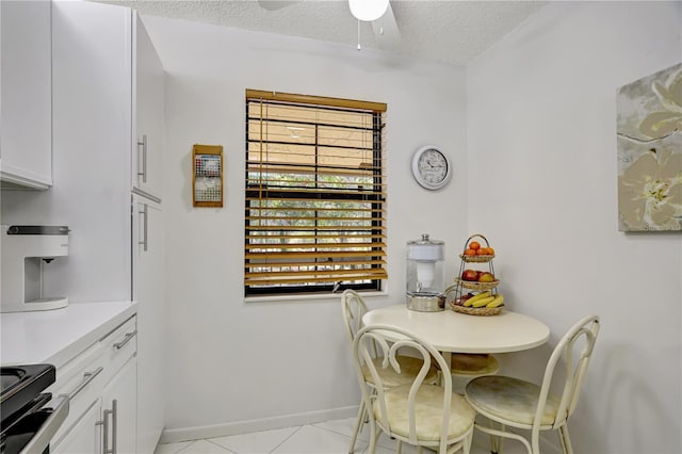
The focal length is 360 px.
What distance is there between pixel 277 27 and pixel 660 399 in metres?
2.78

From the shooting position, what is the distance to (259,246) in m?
2.36

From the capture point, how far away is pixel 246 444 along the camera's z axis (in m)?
2.15

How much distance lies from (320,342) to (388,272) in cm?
68

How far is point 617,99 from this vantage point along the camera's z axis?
1.68 metres

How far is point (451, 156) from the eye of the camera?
9.07 feet

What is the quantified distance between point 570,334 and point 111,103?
2.17 metres

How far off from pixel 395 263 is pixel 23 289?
6.70 feet

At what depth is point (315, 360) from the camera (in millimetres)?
2426

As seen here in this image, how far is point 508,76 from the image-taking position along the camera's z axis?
7.86 ft

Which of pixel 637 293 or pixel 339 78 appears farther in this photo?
pixel 339 78

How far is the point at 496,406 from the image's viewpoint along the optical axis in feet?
5.34

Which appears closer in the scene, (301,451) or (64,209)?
(64,209)

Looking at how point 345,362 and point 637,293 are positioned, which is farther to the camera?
point 345,362

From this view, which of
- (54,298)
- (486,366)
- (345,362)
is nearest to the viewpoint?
(54,298)

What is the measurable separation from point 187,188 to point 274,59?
3.36ft

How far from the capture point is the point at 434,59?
2.70 m

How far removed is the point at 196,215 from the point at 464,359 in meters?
1.86

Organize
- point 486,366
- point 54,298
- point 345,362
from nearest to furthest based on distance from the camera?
1. point 54,298
2. point 486,366
3. point 345,362

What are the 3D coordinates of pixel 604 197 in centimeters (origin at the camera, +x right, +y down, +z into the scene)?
(129, -14, 176)

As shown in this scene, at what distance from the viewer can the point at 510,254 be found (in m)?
2.36

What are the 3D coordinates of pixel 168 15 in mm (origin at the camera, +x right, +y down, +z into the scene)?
(-1039, -1277, 2166)

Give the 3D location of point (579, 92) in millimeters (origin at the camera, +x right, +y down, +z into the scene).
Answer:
(1260, -713, 1898)
